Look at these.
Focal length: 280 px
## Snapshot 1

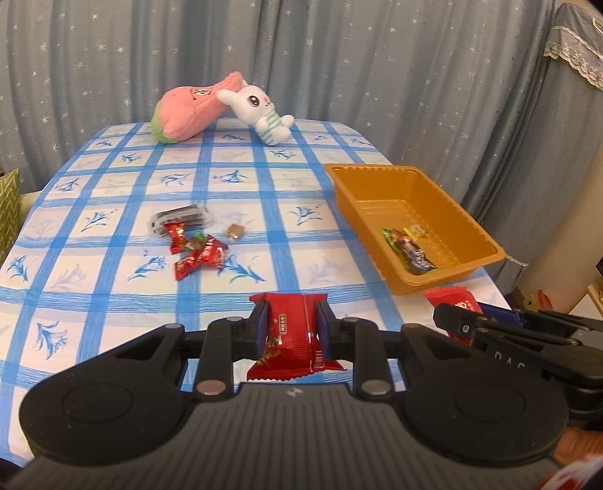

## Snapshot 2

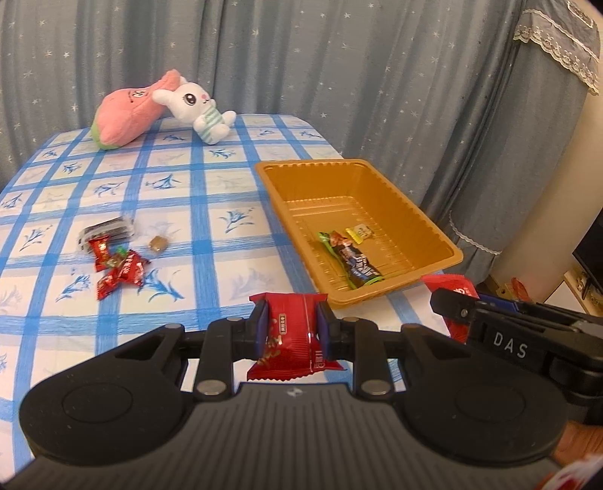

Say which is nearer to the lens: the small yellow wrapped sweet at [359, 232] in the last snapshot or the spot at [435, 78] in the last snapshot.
the small yellow wrapped sweet at [359, 232] in the last snapshot
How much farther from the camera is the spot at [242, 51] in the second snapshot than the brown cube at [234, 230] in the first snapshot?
0.272 meters
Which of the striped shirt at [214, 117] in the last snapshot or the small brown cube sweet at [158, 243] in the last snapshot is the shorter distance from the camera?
the small brown cube sweet
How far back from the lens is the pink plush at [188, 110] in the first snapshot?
0.543 meters
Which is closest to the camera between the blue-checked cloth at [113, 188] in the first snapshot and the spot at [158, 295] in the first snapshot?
the spot at [158, 295] in the first snapshot
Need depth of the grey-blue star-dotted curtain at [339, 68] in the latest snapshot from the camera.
0.792 meters
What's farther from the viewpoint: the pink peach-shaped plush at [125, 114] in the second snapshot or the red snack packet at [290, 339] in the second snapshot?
the pink peach-shaped plush
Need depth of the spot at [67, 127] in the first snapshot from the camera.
0.671 meters
